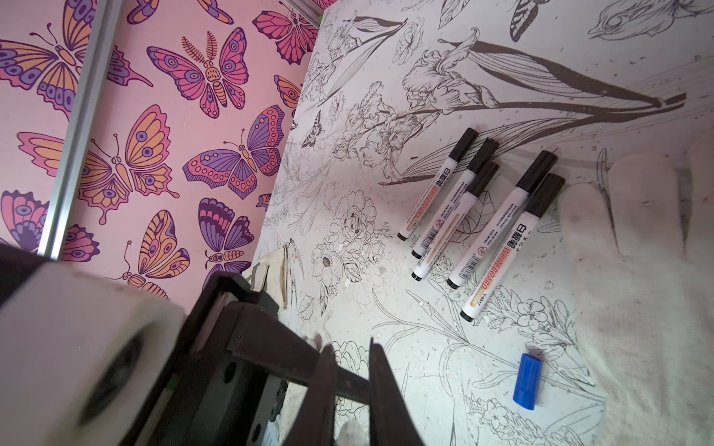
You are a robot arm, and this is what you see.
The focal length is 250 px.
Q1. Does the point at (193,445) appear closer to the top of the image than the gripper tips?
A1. No.

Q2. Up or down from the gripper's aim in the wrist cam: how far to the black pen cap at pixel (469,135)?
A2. Estimate: 43 mm up.

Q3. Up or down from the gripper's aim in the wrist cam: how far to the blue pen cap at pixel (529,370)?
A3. Estimate: 94 mm down.

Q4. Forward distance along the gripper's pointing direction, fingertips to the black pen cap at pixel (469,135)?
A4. 211 mm forward.

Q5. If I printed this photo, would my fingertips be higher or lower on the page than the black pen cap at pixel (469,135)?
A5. The fingertips are lower in the photo.

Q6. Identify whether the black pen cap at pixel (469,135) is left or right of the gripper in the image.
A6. Looks like right.

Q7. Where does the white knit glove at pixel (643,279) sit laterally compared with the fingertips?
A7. Maybe 190 mm right.

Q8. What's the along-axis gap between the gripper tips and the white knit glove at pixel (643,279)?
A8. 68 mm along the approach axis.

